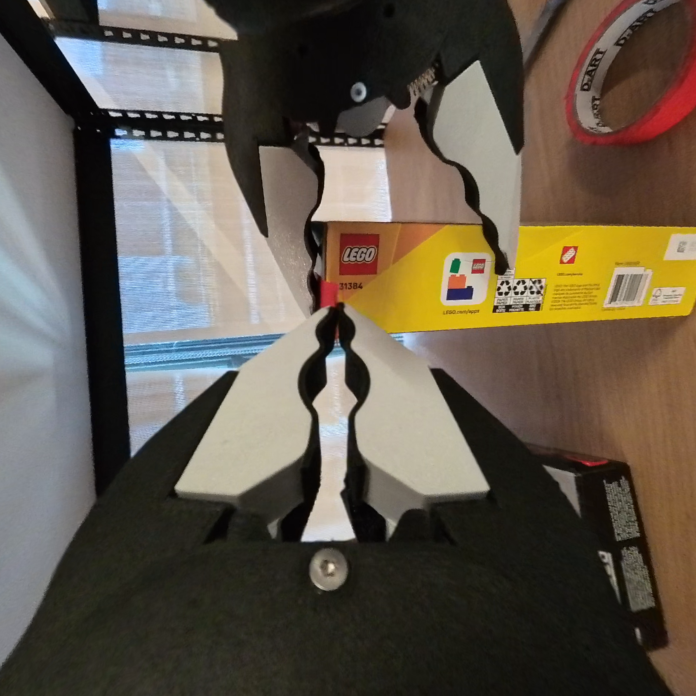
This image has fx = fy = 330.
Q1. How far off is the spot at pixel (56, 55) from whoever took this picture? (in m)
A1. 0.456 m, roughly.

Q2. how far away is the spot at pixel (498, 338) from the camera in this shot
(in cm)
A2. Roughly 43.6 cm.

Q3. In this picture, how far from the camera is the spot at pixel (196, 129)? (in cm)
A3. That's 62.5 cm.

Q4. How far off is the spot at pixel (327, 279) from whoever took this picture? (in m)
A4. 0.168 m, roughly.

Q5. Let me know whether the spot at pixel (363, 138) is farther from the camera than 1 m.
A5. No.

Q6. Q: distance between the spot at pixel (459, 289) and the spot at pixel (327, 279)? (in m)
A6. The distance is about 0.078 m.

